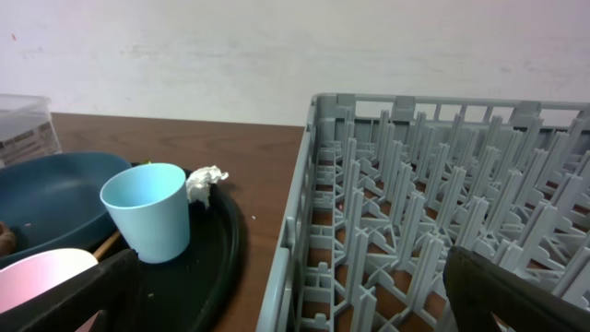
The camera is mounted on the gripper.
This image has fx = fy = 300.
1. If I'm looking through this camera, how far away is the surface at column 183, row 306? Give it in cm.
27.0
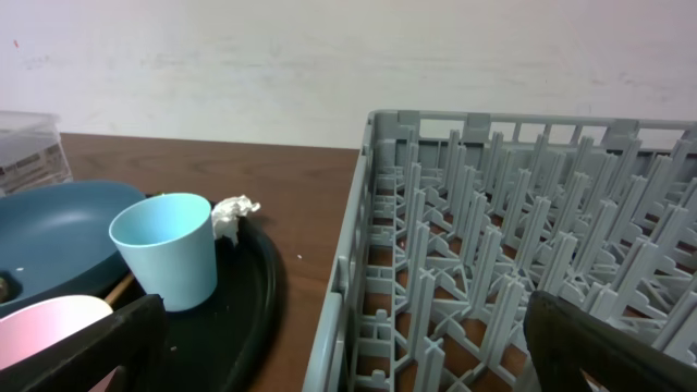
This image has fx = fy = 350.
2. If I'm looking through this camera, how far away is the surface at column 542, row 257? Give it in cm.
35.1
